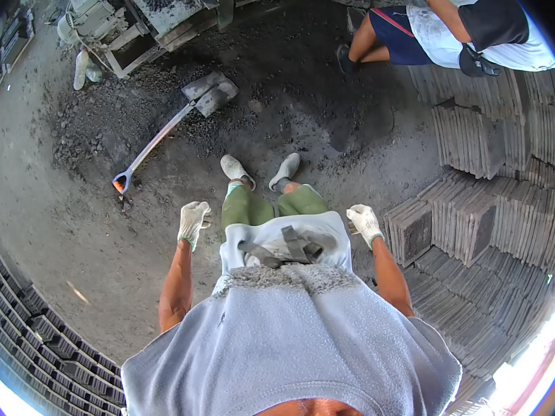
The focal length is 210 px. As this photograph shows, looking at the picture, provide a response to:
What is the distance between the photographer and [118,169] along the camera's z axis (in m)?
1.02

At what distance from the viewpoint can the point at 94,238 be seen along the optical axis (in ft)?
3.49

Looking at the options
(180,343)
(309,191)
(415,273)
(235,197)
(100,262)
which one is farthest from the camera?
(415,273)

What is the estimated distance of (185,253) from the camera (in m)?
0.47

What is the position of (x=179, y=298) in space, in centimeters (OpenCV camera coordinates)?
(-19.9, 18.5, 37.6)

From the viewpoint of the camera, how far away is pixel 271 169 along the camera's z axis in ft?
4.03

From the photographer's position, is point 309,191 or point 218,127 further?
point 218,127

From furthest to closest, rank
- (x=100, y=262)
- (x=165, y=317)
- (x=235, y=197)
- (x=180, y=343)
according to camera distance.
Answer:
(x=100, y=262) → (x=235, y=197) → (x=165, y=317) → (x=180, y=343)

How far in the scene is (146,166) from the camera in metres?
1.05

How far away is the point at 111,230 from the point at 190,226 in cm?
106.6

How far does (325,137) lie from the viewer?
124.3 centimetres

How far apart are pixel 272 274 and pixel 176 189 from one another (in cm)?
107.4

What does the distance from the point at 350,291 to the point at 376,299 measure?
40 mm

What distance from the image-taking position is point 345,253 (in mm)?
414

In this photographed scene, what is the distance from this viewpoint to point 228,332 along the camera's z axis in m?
0.19

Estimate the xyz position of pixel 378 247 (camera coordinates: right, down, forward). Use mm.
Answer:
(265, 100, 507)

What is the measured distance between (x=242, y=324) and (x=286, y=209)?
481 mm

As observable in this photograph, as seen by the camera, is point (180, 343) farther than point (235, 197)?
No

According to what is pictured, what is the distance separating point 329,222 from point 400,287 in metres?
0.22

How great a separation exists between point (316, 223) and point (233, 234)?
0.646ft

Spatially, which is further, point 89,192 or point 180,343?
point 89,192

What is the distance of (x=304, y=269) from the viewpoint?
1.077 ft

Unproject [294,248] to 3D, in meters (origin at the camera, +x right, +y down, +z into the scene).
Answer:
(0.030, 0.071, 0.369)
